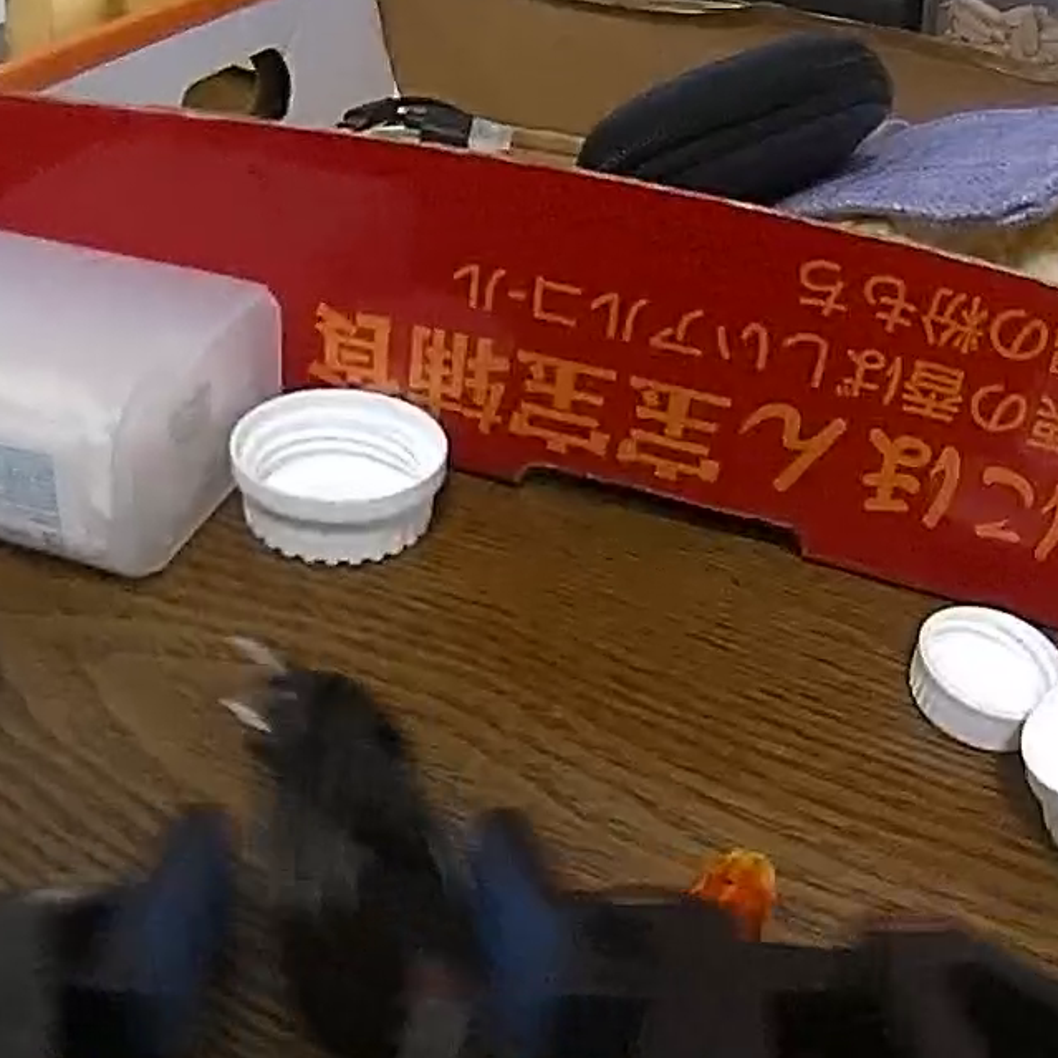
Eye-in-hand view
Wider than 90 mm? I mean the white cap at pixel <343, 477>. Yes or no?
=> no
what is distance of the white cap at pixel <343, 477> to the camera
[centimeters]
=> 22.9 cm
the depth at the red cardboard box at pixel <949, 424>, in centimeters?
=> 20.2 cm
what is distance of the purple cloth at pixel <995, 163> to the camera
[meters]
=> 0.208 m
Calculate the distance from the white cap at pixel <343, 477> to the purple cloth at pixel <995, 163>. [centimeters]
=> 14.3 cm
